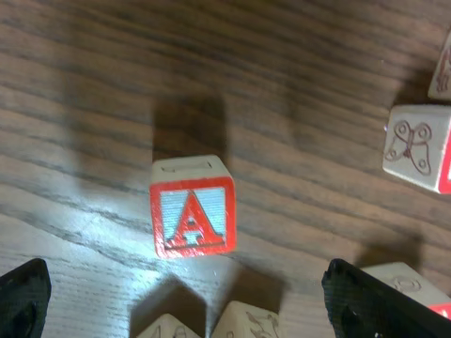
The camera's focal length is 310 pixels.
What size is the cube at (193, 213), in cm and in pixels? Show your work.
Physical size ~ 4.0 cm
Edge pixels: (188, 157), (197, 256)
Size in the image = sqrt((197 - 188)**2 + (256 - 157)**2) = 99 px
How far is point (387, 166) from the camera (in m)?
0.138
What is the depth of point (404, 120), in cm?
12.6
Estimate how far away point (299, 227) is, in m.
0.147
